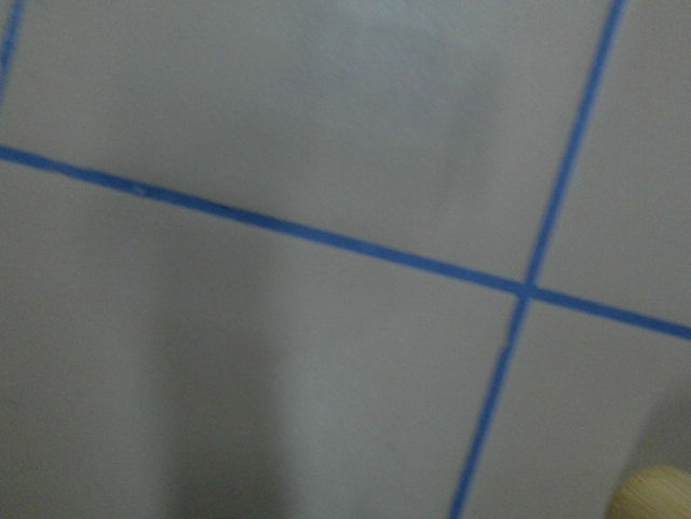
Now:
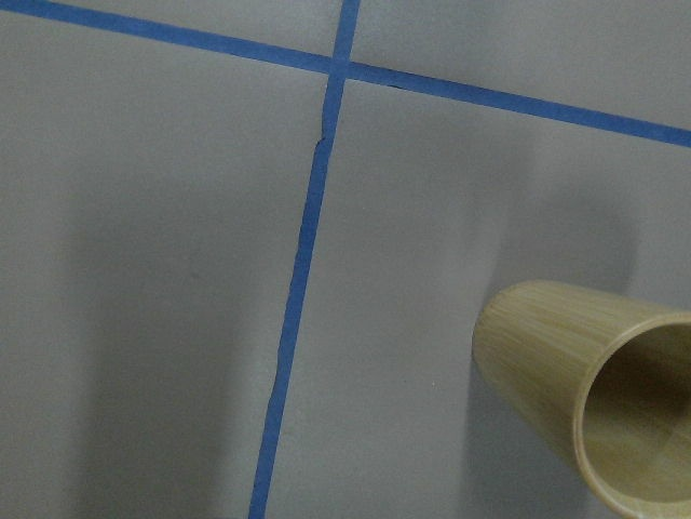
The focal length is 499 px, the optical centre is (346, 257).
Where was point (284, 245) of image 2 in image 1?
[475, 431]
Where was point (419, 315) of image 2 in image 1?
[577, 493]
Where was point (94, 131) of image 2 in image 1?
[334, 331]
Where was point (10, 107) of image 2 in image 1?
[268, 307]
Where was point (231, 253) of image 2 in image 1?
[432, 435]
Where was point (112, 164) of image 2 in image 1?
[345, 358]
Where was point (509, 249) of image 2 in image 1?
[653, 444]
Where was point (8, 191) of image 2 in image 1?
[259, 375]
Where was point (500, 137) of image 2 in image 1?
[655, 355]
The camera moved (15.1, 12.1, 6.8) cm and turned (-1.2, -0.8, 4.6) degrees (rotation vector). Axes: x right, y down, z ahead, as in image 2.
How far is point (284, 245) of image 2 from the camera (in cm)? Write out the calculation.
Match in image 1: (475, 431)
Lens distortion: small
Corrected for the turn = (475, 431) rotated by (1.2, 0.8, -4.6) degrees = (495, 409)
Parallax in x = 495 - 284 = 211 px
Pixels from centre = 495 - 346 = 149 px
Depth = (focal length * move right - pixels from centre * move ahead) / parallax = (499 * 15.1 - 149 * 6.8) / 211 = (7534.9 - 1013.2) / 211 = 6521.7 / 211 = 30.9 cm
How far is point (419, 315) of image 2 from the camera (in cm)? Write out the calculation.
Match in image 1: (577, 493)
Lens distortion: small
Corrected for the turn = (577, 493) rotated by (1.2, 0.8, -4.6) degrees = (601, 462)
Parallax in x = 601 - 419 = 182 px
Pixels from centre = 601 - 346 = 255 px
Depth = (focal length * move right - pixels from centre * move ahead) / parallax = (499 * 15.1 - 255 * 6.8) / 182 = (7534.9 - 1734) / 182 = 5800.9 / 182 = 31.9 cm
